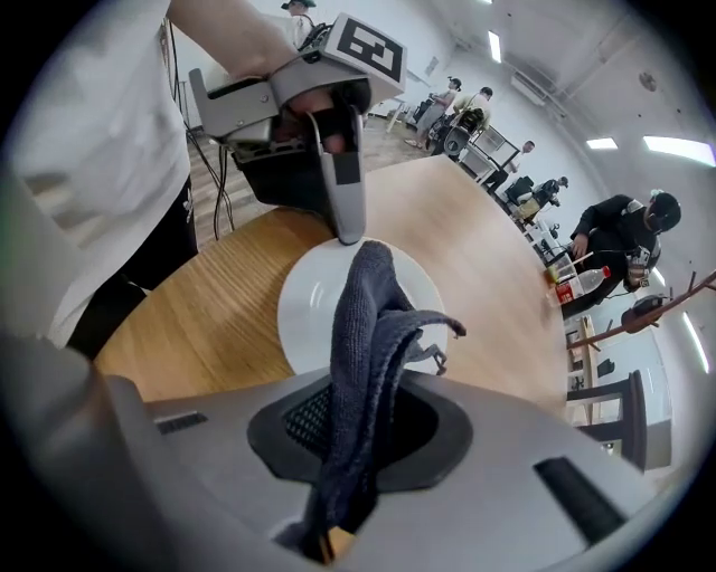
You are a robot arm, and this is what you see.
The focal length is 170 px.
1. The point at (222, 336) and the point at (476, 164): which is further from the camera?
The point at (476, 164).
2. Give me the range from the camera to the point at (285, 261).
~14.0 centimetres.
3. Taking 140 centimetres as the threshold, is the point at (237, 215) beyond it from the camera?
No.
